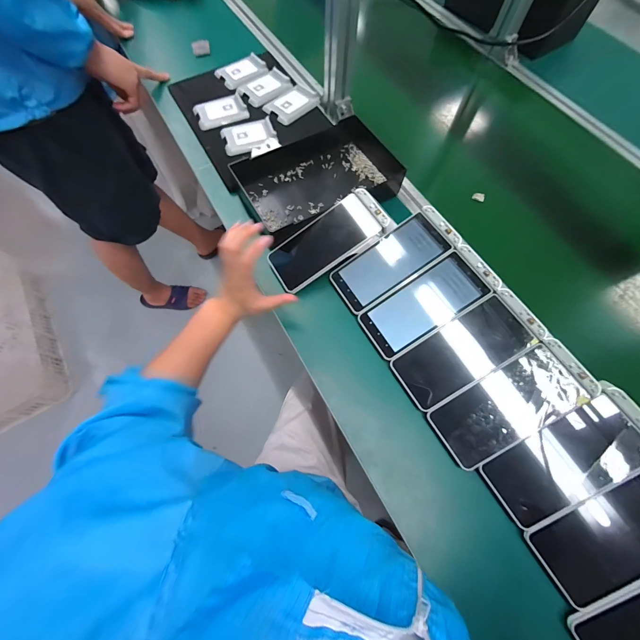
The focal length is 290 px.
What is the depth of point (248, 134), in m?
0.564
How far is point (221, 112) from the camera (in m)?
0.596
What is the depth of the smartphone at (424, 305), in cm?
41.3
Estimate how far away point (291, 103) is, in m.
0.606
